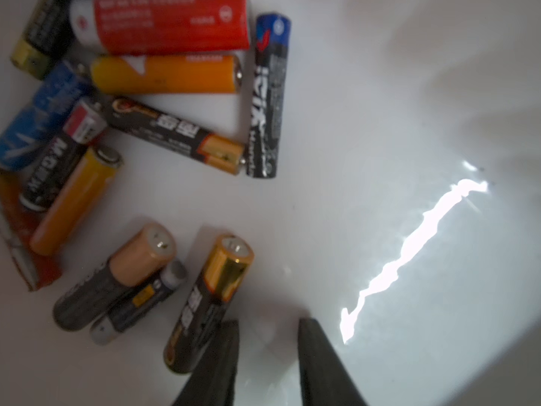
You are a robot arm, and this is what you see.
width of the black-and-gold battery: 1.4 centimetres
max dimension of the batteries: 4.8 centimetres
the black-and-gold battery z-depth: 8.3 centimetres
length of the black-and-gold battery: 5.1 centimetres
